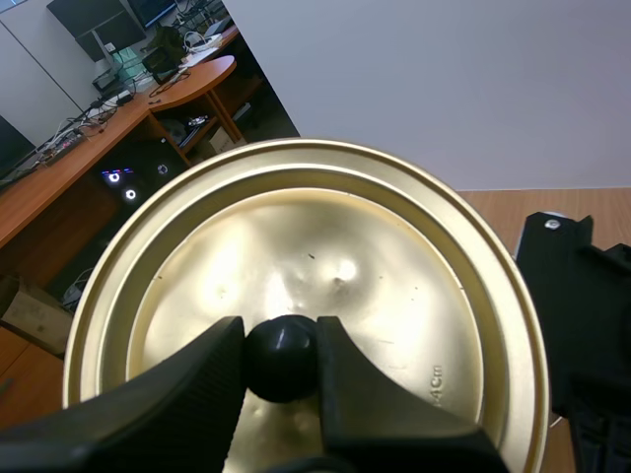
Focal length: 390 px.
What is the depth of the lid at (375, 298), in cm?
13.6
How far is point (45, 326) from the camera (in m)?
1.74
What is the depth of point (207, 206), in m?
0.15
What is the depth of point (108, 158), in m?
2.05
